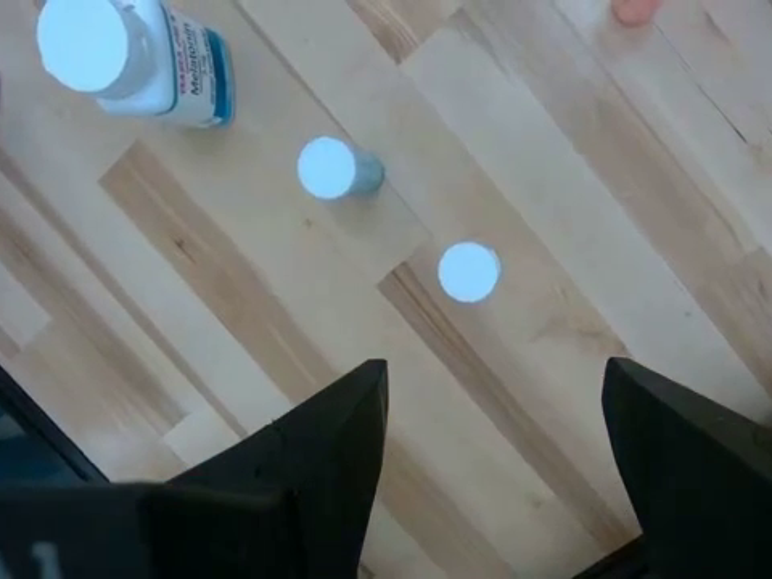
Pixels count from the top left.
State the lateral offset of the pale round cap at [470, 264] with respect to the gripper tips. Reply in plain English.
3mm to the left, more or less.
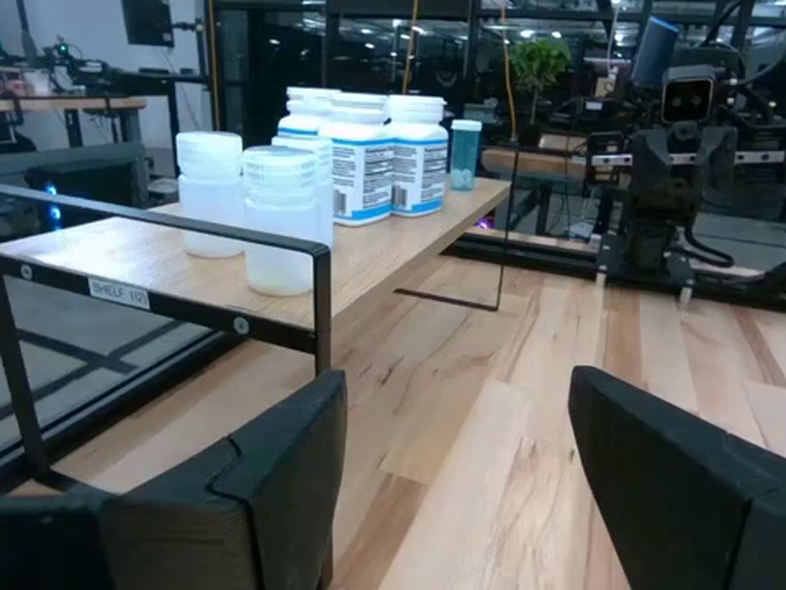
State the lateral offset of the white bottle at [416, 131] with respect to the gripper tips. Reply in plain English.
6mm to the left, more or less.
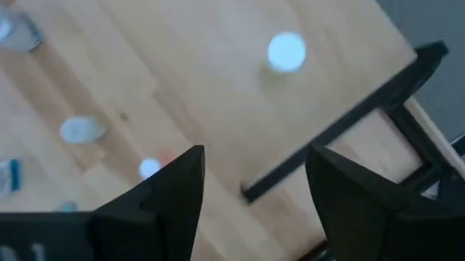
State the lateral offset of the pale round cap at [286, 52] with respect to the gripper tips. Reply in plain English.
26mm to the right, more or less.
